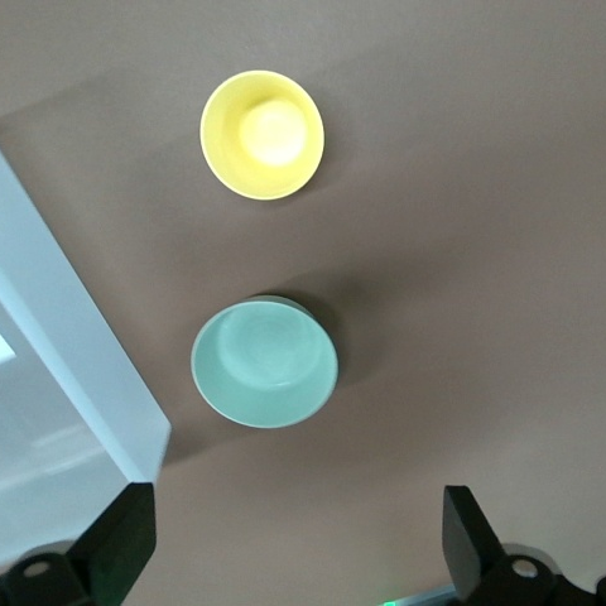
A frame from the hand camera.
### sideways and vertical correction to aim the gripper at the bowl @ column 261, row 138?
Shift it 4.4 cm to the left and 17.3 cm up.

### how far forward along the gripper's pointing direction is the bowl @ column 261, row 138 relative to the finger tips
22.4 cm ahead.

